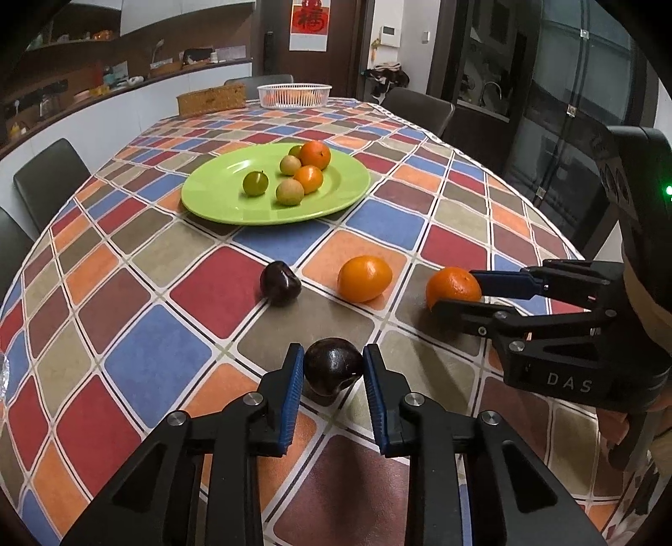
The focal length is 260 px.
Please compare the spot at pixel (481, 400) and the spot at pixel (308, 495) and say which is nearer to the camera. the spot at pixel (308, 495)
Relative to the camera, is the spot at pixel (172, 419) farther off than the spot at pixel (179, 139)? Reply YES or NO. NO
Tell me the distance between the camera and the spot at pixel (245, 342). 152 mm
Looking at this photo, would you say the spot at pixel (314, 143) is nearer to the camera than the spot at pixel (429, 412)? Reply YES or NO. NO
